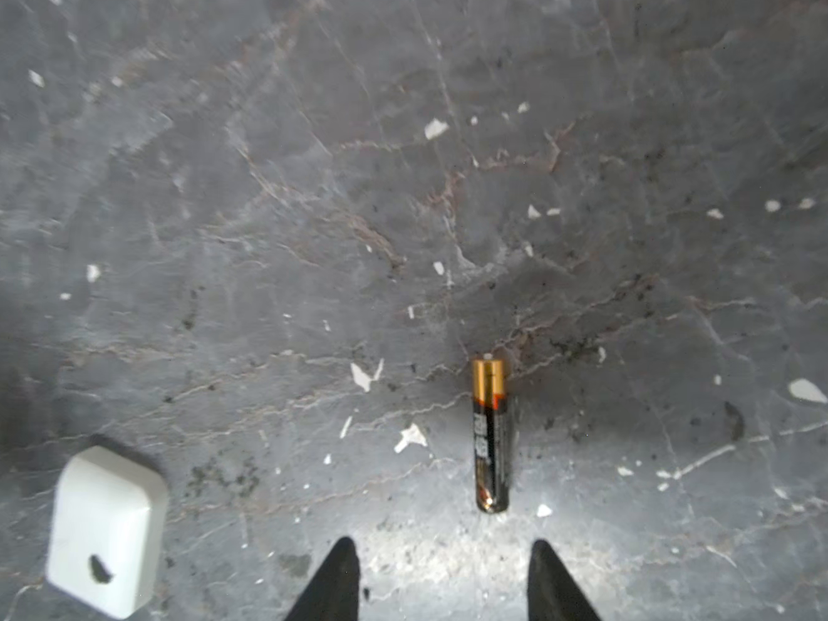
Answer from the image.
end effector aim correction toward the battery ... 1.5 cm right; 0.5 cm up.
TCP approach distance the battery ... 3.3 cm.
